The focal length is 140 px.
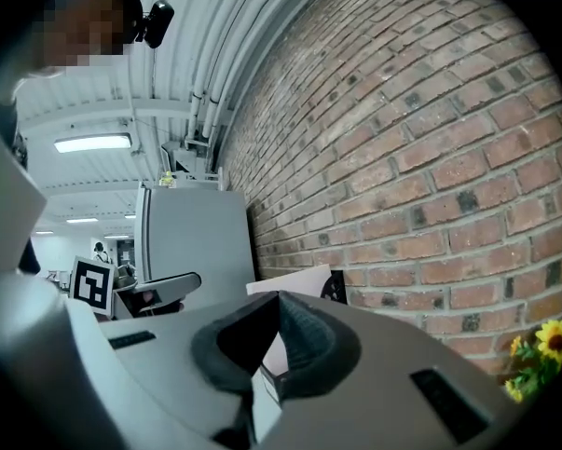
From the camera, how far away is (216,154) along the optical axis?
6.105 ft

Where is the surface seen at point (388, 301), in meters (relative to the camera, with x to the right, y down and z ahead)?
(0.253, 0.180, 0.263)

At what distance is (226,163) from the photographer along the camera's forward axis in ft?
4.56

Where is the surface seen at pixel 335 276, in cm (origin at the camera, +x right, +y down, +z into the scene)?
(14.6, 13.8, 35.5)

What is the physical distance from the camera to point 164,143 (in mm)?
1403

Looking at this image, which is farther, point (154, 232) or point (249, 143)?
point (249, 143)

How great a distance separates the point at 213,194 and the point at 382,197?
2.334 feet

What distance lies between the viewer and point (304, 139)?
0.46 metres

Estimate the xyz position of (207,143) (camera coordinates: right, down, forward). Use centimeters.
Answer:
(-87.8, -98.3, 142.7)

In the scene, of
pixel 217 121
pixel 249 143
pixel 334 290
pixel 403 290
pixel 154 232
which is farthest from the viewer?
pixel 217 121

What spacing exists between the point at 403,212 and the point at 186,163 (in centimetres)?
225.3

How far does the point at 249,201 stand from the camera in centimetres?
88.9

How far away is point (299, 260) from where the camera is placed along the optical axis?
522 millimetres

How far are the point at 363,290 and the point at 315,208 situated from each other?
27.6 cm

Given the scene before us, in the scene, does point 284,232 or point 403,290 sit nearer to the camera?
point 403,290

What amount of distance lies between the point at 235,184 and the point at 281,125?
69.8 centimetres

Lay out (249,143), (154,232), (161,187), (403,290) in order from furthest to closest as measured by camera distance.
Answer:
1. (249,143)
2. (161,187)
3. (154,232)
4. (403,290)

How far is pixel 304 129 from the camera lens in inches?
17.94

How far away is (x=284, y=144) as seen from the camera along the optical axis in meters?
0.56

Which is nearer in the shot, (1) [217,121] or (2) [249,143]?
(2) [249,143]

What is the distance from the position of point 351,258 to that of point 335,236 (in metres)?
0.08

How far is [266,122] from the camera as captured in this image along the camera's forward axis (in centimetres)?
67.7

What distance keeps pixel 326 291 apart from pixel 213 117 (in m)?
1.64
